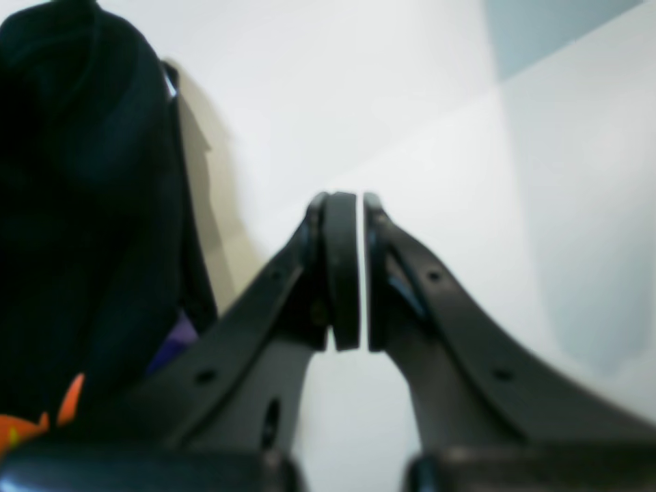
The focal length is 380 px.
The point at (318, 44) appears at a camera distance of 258 millimetres.
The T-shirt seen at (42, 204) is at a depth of 226 millimetres.
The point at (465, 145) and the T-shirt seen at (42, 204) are 254 millimetres apart.
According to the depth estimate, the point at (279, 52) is 257 millimetres from the camera.
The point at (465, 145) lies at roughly 236 millimetres from the camera.
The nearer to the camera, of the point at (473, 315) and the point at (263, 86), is the point at (473, 315).
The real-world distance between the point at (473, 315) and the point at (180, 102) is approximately 242 millimetres.
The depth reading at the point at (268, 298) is 78 millimetres.
